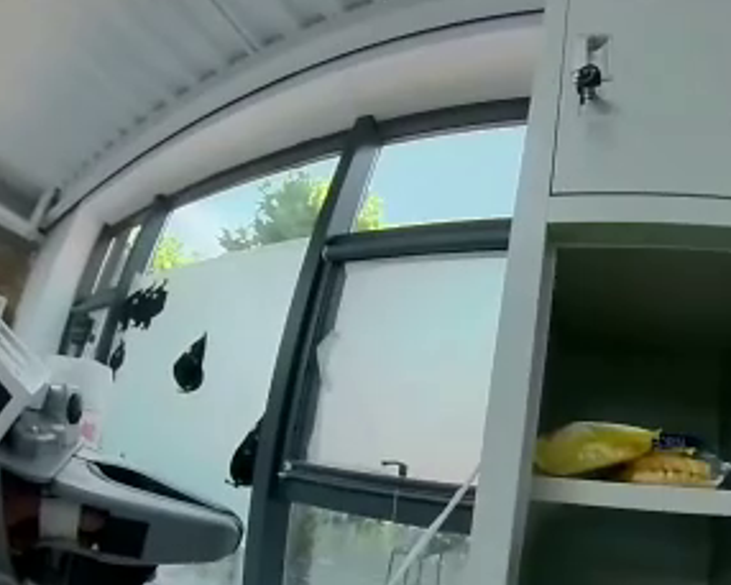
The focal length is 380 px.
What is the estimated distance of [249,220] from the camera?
204.0 cm

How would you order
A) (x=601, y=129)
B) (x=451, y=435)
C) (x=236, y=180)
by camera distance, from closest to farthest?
(x=601, y=129)
(x=451, y=435)
(x=236, y=180)

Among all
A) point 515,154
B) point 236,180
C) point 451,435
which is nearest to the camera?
point 451,435

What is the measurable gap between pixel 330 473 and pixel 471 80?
1.480m

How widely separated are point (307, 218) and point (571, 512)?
60.80 inches

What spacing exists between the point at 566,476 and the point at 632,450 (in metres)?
0.069

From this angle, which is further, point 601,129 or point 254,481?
point 254,481

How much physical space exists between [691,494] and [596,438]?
10.3 cm

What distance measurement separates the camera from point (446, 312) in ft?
3.917

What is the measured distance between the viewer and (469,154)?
1494mm

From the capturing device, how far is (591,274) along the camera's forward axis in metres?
0.370

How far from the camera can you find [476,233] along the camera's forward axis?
1.199m

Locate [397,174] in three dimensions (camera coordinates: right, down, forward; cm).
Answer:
(11.4, -47.8, 164.8)

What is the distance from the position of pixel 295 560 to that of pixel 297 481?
0.991 ft

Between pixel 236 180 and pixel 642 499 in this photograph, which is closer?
pixel 642 499

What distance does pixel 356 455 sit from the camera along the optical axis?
1.141 m

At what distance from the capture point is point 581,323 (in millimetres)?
489

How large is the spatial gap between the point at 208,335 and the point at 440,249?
1.109 metres

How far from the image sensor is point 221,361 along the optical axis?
166.5 centimetres

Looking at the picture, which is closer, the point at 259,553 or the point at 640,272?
the point at 640,272

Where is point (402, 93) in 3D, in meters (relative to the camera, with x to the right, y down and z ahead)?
(0.108, -0.817, 1.622)

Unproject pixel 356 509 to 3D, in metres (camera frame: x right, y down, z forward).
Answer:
(-0.058, 0.588, 0.993)

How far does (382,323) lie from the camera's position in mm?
1309
